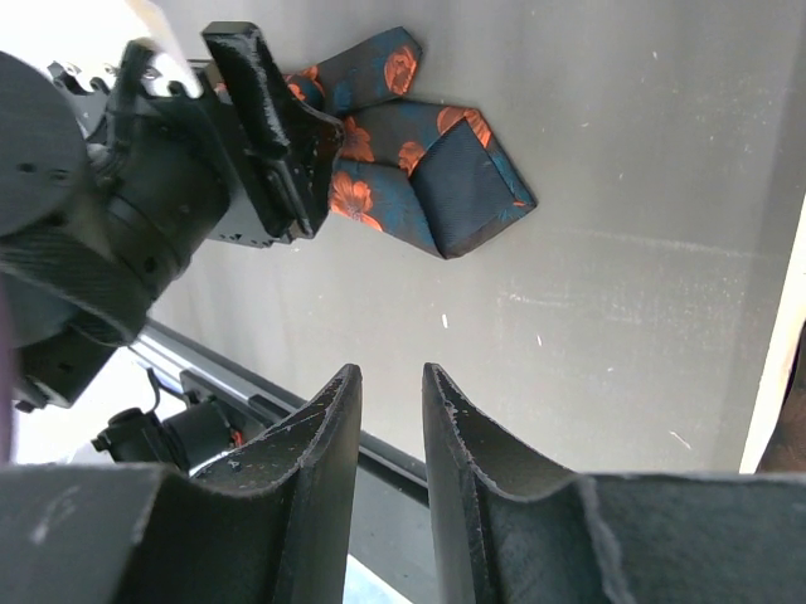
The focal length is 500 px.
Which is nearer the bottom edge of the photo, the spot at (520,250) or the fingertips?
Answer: the fingertips
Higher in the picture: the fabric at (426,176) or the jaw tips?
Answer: the fabric at (426,176)
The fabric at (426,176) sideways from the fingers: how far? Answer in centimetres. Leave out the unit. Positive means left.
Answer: -1.7
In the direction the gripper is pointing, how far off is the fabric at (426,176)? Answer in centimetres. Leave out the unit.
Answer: 14.4
